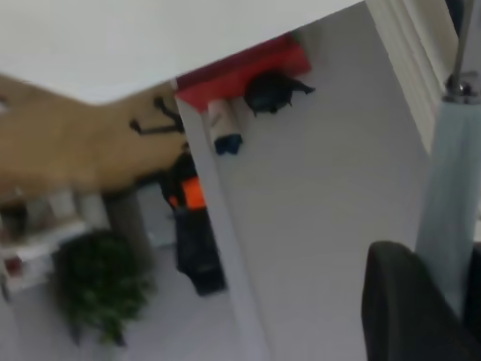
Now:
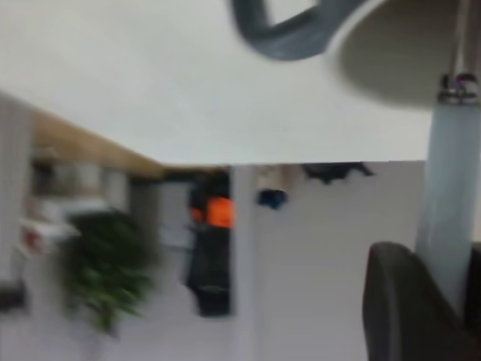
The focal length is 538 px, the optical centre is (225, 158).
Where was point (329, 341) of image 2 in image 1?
[320, 256]
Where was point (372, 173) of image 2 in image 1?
[312, 89]
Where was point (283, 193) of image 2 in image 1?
[237, 136]
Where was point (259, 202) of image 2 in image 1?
[218, 152]
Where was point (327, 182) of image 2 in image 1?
[273, 112]
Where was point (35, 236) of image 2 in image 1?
[20, 266]
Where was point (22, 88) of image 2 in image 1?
out of view
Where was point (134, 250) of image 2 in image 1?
[126, 257]
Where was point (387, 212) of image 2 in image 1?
[337, 120]
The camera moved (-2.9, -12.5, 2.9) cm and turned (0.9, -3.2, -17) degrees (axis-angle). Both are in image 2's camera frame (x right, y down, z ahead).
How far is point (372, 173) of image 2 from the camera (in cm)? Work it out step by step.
Same point in image 1: (312, 89)
Lens distortion: small
Corrected for the turn = (312, 89) rotated by (-0.9, 3.2, 17) degrees = (358, 130)
Shift in y = 130 - 173 = -43 px
Pixels from centre = 130 - 158 = -28 px
Depth = (focal length · move down - pixels from centre · move ahead) / shift = (538 · (-12.5) - (-28) · 2.9) / (-43) = (-6725 - (-81.2)) / (-43) = -6643.8 / (-43) = 154.5 cm
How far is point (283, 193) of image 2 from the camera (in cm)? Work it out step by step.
Same point in image 1: (237, 136)
Lens distortion: small
Corrected for the turn = (237, 136) rotated by (-0.9, 3.2, 17) degrees = (271, 153)
Shift in y = 153 - 193 = -40 px
Pixels from centre = 153 - 158 = -5 px
Depth = (focal length · move down - pixels from centre · move ahead) / shift = (538 · (-12.5) - (-5) · 2.9) / (-40) = (-6725 - (-14.5)) / (-40) = -6710.5 / (-40) = 167.8 cm
